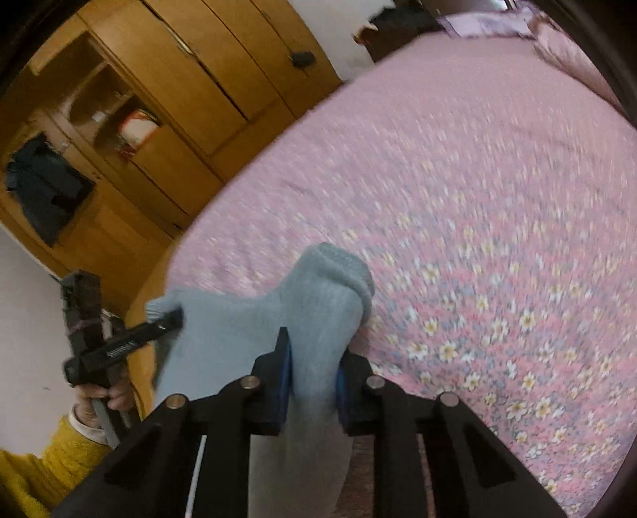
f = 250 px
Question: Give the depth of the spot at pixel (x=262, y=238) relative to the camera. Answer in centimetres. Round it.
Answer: 26 cm

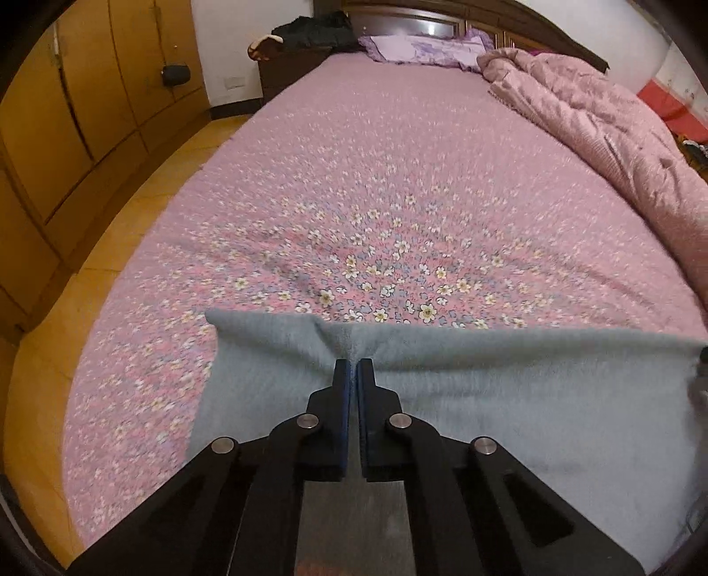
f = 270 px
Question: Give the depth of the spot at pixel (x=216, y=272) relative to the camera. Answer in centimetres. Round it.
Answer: 20 cm

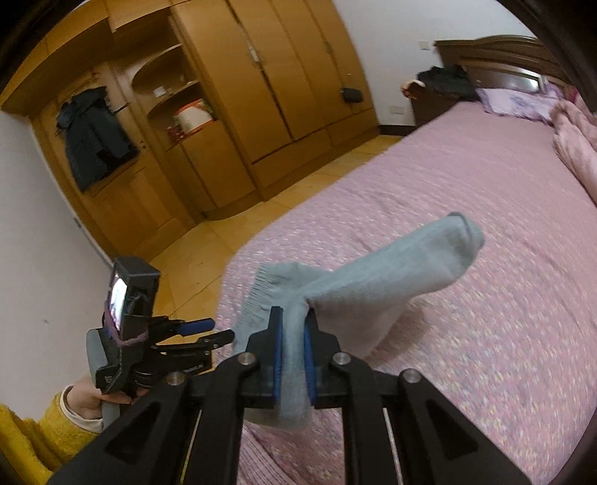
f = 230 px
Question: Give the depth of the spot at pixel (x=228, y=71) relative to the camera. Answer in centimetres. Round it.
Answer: 119 cm

